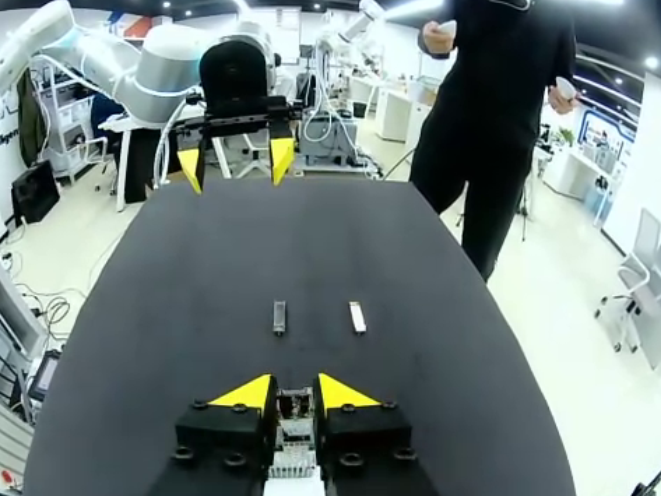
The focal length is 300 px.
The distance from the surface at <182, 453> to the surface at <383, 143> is 13.0 ft.
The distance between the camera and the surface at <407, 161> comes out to 10.6 ft.
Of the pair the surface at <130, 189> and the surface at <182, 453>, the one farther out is the surface at <130, 189>.
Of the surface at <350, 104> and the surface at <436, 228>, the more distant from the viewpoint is the surface at <350, 104>.
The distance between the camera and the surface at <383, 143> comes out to 12.1 ft.
